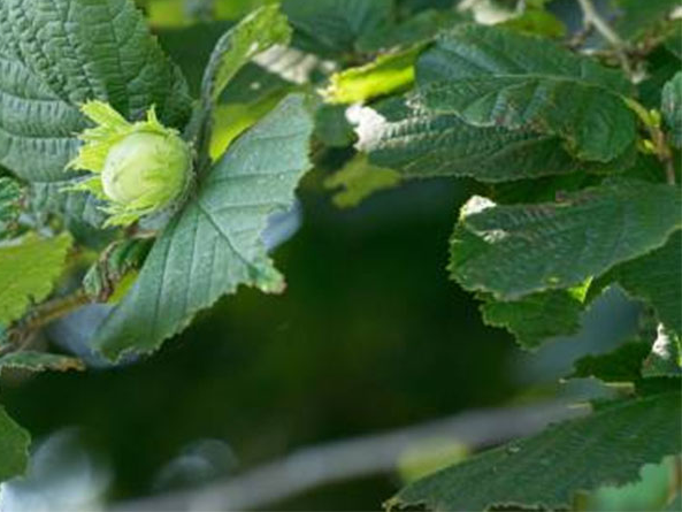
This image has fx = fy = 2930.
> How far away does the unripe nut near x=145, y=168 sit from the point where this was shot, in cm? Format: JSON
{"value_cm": 59.6}
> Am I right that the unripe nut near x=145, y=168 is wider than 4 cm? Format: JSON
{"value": false}
